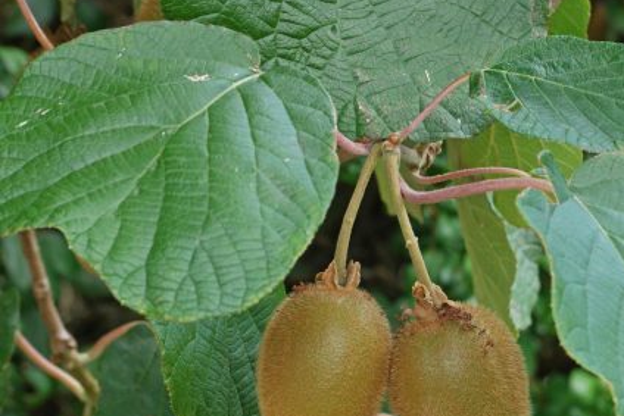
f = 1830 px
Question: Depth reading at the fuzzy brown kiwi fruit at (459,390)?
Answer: about 587 millimetres

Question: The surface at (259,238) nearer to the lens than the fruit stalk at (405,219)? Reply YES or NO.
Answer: YES

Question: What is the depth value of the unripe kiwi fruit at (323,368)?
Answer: about 581 millimetres

